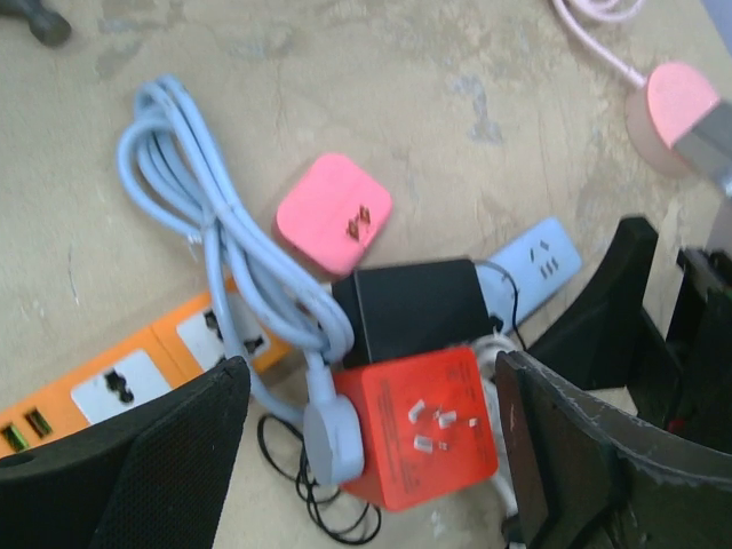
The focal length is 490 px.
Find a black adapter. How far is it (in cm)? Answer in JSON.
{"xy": [414, 305], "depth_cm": 23.2}
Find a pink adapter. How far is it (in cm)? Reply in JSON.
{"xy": [336, 206], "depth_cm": 29.1}
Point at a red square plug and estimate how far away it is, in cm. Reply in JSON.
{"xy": [414, 395], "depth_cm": 21.1}
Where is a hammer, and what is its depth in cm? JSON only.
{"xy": [50, 28], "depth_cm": 25.1}
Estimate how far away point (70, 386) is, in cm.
21.1
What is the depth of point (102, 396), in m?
0.22
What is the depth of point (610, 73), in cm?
44.1
